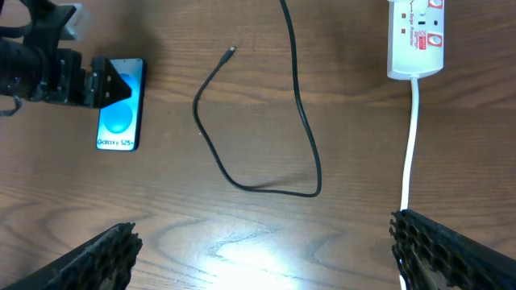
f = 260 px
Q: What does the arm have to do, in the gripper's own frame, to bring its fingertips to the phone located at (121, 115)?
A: Left by 22.0 centimeters; down by 6.3 centimeters; forward by 33.0 centimeters
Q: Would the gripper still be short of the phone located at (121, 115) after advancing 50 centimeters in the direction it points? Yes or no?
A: No
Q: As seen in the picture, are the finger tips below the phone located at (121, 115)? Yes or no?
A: Yes
